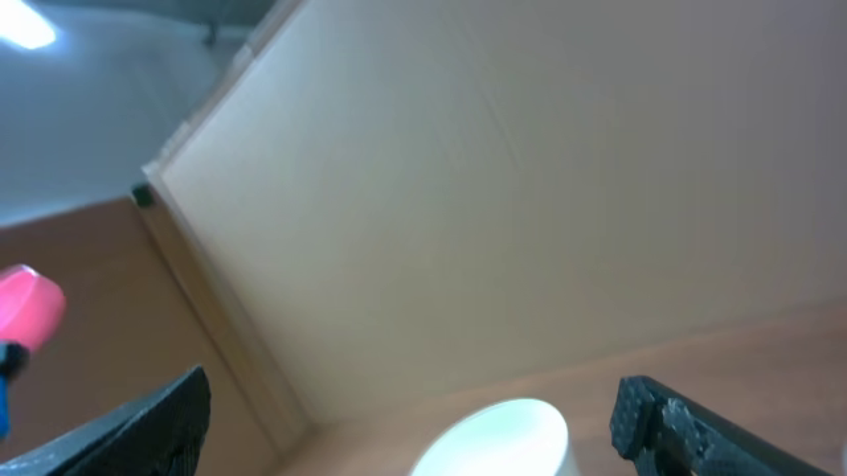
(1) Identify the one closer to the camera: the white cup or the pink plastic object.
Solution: The pink plastic object
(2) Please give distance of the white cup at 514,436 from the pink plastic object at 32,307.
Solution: Approximately 0.438 m
